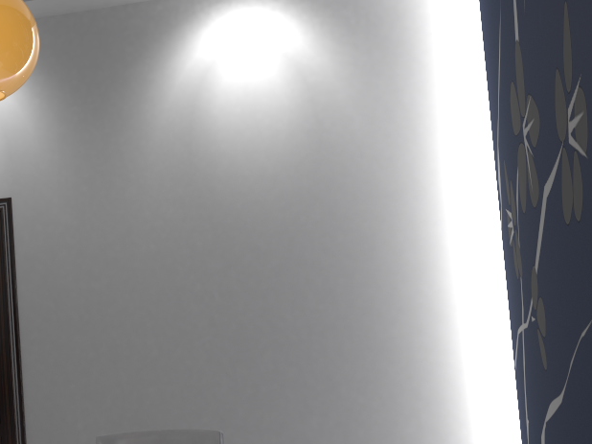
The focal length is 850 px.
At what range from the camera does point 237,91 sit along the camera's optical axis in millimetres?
5197

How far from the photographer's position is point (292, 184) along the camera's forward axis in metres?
5.10

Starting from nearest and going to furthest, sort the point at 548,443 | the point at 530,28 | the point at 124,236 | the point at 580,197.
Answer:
the point at 580,197 → the point at 530,28 → the point at 548,443 → the point at 124,236

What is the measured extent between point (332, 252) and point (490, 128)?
45.1 inches

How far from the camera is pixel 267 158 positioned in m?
5.14

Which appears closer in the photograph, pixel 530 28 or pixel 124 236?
pixel 530 28

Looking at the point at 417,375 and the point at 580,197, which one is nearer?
the point at 580,197

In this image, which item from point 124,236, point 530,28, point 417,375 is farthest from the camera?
point 124,236

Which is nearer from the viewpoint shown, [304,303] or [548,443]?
[548,443]

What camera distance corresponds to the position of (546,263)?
3.08m

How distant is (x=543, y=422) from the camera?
11.6 feet

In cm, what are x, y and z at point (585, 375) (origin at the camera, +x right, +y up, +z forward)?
(83, -44, 250)

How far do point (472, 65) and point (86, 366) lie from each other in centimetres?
294

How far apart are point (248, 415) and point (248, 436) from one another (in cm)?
12

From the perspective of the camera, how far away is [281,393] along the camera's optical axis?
16.5 feet

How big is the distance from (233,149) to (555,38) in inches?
113

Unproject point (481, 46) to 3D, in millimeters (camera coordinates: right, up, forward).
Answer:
(1058, 1004, 5007)

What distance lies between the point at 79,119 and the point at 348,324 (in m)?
2.12

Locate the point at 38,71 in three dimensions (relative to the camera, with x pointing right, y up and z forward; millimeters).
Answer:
(-1654, 969, 5397)

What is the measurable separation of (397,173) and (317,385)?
1.33 metres

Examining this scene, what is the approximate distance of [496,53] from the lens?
161 inches

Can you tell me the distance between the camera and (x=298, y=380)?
5.01 metres

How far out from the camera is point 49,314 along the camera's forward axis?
5.26 m
